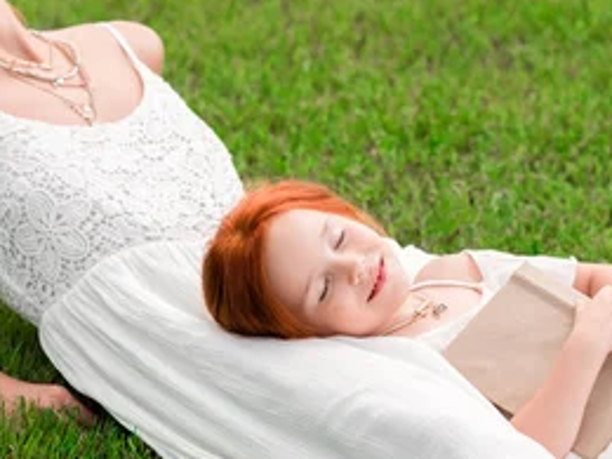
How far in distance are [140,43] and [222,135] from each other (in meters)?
0.95

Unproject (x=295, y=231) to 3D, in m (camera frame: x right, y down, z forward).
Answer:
(-0.02, 0.00, 3.24)

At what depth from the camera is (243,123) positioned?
207 inches

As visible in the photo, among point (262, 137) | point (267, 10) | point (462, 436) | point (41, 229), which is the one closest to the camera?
point (462, 436)

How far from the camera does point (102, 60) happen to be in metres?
4.10

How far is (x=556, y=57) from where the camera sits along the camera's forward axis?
18.5 ft

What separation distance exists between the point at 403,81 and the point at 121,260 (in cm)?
200

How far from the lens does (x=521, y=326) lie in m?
3.37

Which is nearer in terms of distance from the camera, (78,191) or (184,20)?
(78,191)

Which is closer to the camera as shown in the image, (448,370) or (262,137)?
(448,370)

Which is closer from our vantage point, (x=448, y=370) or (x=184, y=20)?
(x=448, y=370)

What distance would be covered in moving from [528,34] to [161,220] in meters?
2.39

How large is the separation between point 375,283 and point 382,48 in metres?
2.50

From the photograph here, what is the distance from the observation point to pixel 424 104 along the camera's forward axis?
531 cm

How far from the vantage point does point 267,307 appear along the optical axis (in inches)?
129

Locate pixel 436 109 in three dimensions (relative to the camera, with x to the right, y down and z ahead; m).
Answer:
(0.39, -0.36, 5.27)

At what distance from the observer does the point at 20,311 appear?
387 centimetres

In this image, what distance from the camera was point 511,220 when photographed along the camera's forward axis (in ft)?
15.2

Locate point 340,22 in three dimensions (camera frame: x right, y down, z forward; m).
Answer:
(0.11, -0.69, 5.91)

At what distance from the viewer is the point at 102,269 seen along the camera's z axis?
12.1 ft

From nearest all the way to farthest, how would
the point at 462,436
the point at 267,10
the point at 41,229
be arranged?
1. the point at 462,436
2. the point at 41,229
3. the point at 267,10

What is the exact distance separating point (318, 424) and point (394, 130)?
206 centimetres

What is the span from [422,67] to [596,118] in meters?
0.67
